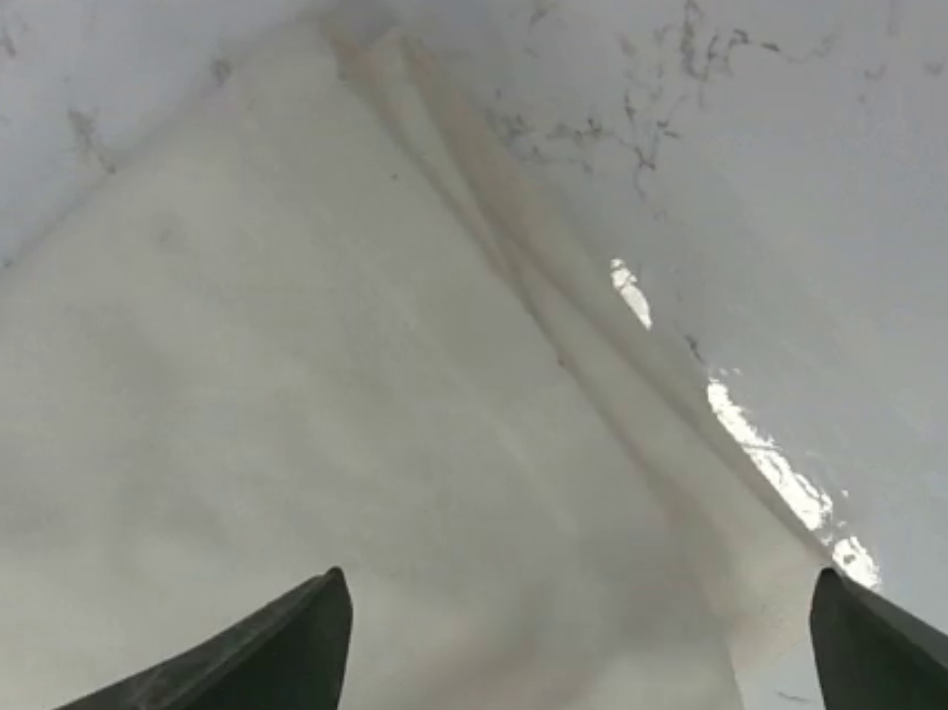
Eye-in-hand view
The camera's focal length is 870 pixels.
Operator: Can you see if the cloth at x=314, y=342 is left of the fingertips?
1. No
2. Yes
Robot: 2
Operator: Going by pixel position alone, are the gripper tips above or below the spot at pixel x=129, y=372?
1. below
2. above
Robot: 1
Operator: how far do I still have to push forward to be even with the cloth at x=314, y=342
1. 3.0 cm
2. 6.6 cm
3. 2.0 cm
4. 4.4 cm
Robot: 2
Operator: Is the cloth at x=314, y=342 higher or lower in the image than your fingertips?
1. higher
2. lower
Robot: 1
